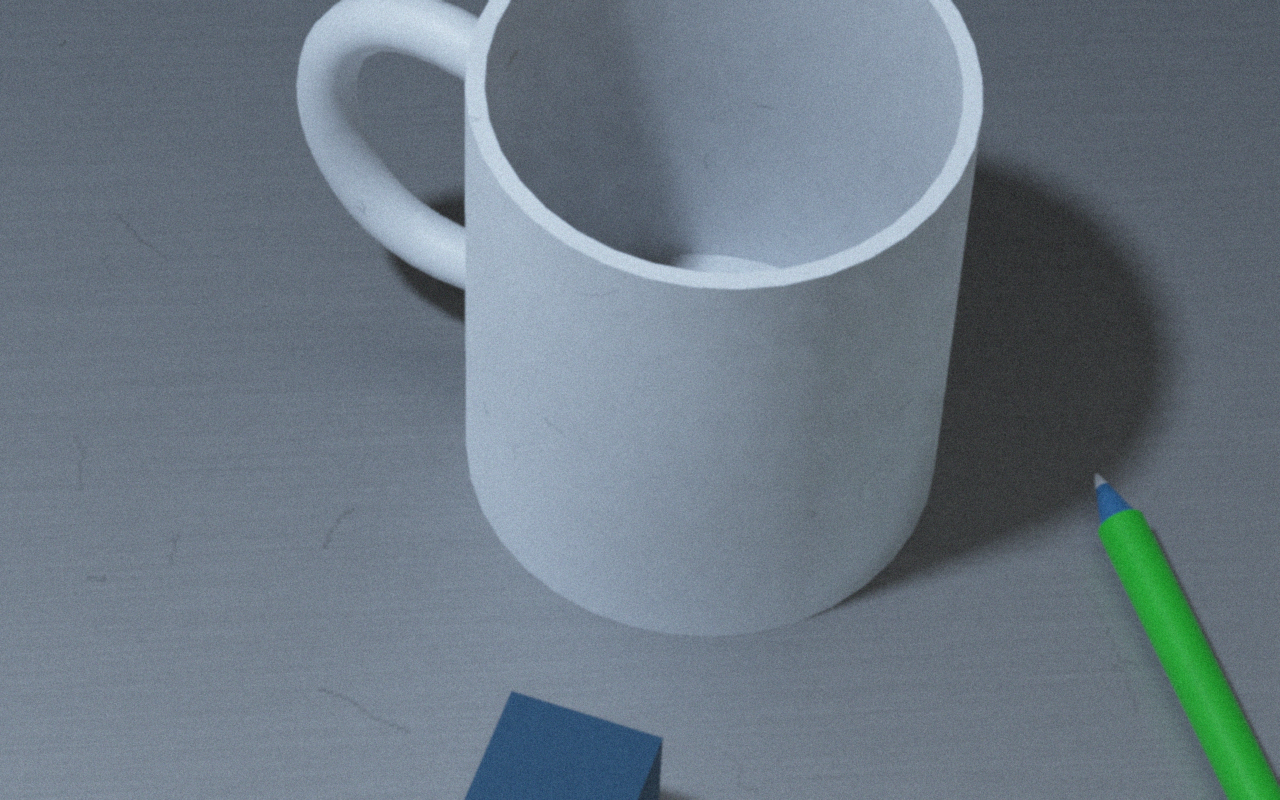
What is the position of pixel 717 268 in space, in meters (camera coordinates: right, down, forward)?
(0.014, -0.023, 0.826)

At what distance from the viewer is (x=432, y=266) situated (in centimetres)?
80.0

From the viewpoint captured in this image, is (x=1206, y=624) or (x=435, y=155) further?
(x=435, y=155)

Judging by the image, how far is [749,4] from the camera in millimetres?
773

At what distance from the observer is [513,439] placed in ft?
2.52

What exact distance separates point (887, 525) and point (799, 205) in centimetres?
6.2

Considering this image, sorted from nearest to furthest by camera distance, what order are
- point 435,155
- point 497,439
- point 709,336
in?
point 709,336 → point 497,439 → point 435,155

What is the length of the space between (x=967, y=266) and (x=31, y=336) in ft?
0.54

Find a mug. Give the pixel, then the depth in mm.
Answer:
[668,377], 728 mm

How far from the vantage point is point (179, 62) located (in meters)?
0.85

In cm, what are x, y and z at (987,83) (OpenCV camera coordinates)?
(6.3, -5.7, 85.8)

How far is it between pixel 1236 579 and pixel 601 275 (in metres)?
0.14

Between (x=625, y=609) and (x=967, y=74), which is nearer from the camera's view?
(x=967, y=74)

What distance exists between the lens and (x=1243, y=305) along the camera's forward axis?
0.83m

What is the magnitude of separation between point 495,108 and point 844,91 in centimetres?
6.3

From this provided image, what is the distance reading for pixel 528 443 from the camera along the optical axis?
763 mm

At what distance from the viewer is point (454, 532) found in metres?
0.80

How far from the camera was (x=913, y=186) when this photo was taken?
77.9 centimetres
